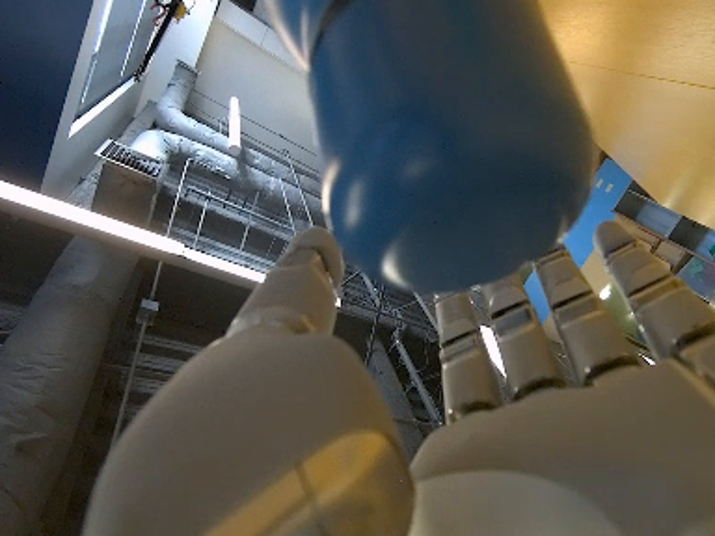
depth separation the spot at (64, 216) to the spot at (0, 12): 0.82 metres
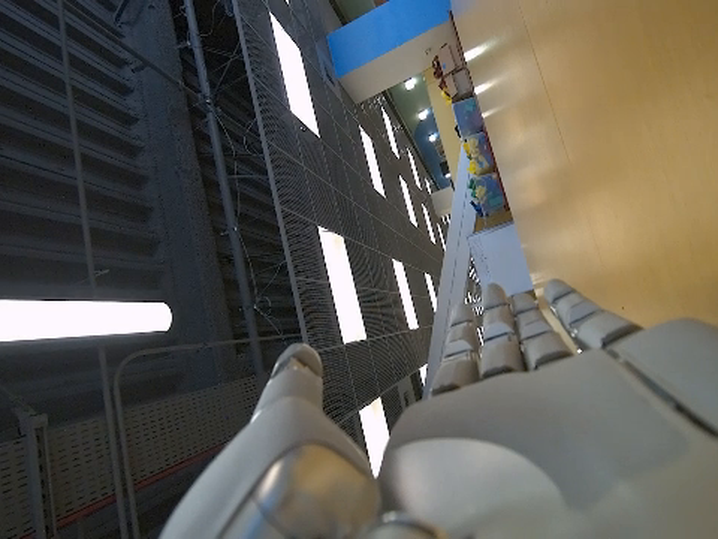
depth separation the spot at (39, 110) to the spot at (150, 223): 0.40 metres
